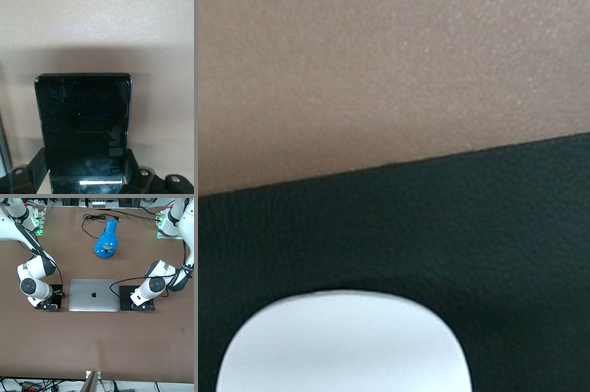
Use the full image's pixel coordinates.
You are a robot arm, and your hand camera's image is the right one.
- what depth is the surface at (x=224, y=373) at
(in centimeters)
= 13.9
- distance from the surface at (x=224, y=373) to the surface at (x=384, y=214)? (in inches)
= 2.0
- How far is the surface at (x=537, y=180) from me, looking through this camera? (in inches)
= 5.8
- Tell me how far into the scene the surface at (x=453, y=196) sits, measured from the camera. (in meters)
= 0.147
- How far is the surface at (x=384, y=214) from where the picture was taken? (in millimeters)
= 148
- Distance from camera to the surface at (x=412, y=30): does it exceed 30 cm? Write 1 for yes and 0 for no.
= 0
